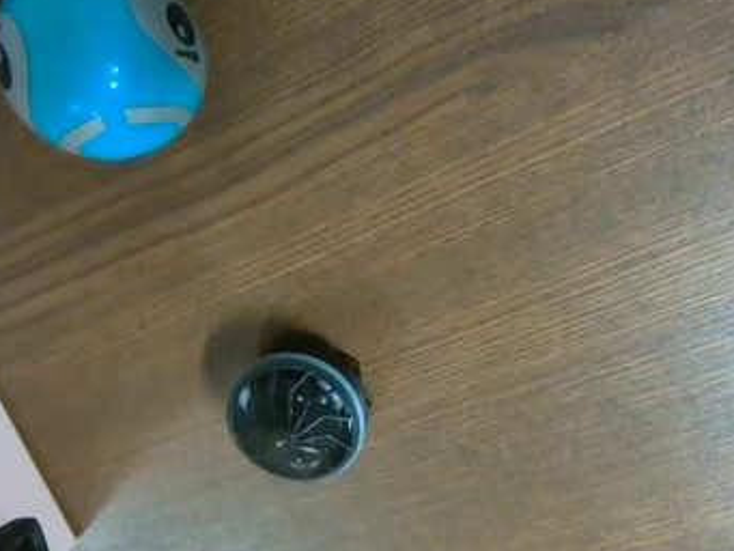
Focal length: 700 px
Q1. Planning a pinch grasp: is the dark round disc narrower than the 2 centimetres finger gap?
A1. No

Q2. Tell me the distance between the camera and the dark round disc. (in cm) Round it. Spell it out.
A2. Twenty-five centimetres

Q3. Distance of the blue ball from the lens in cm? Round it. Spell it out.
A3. Nineteen centimetres

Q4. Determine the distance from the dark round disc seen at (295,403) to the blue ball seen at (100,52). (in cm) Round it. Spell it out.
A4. Thirteen centimetres

